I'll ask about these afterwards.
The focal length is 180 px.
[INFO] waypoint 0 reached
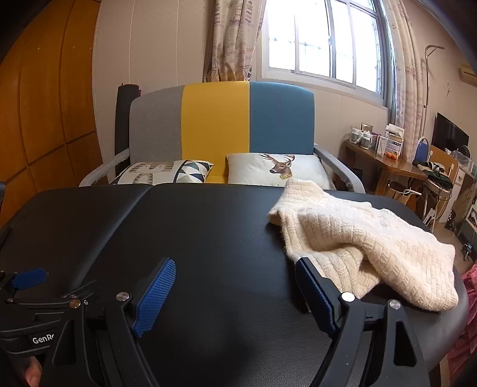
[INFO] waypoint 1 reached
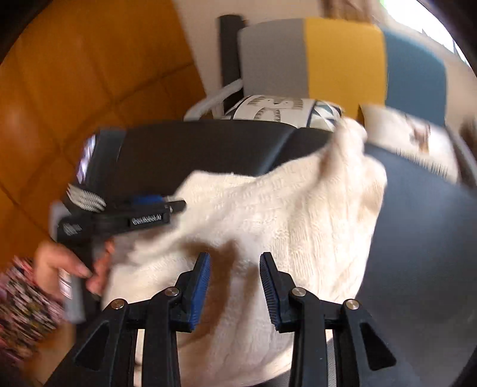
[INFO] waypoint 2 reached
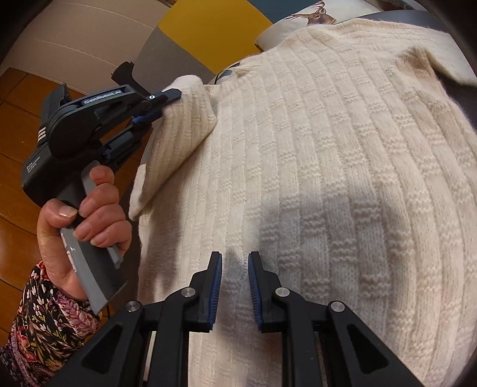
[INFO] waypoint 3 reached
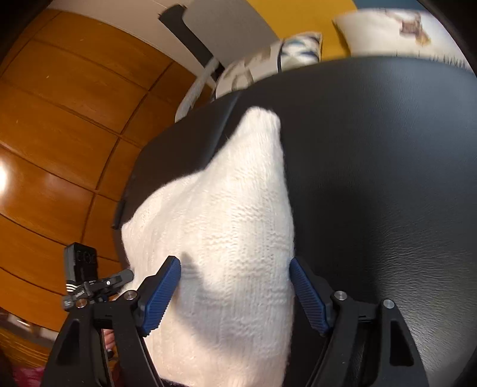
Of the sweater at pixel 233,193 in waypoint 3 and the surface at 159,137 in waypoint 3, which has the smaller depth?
sweater at pixel 233,193 in waypoint 3
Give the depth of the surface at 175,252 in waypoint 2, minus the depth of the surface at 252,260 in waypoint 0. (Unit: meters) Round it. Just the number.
-0.09
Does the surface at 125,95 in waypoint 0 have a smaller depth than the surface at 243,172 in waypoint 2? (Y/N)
N.
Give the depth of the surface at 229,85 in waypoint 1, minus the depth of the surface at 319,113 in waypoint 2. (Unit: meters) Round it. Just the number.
0.68
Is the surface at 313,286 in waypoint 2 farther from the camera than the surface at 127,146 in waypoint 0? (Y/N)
N.
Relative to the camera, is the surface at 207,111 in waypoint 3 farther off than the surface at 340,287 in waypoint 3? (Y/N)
Y.
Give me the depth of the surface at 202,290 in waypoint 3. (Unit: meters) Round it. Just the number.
0.11
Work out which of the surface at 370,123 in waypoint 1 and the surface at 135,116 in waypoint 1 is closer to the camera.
surface at 370,123 in waypoint 1
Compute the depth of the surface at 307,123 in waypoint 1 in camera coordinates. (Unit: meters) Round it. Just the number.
0.57
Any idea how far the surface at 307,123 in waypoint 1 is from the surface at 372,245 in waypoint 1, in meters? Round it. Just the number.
0.52
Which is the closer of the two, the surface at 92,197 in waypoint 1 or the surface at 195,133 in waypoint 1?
surface at 92,197 in waypoint 1
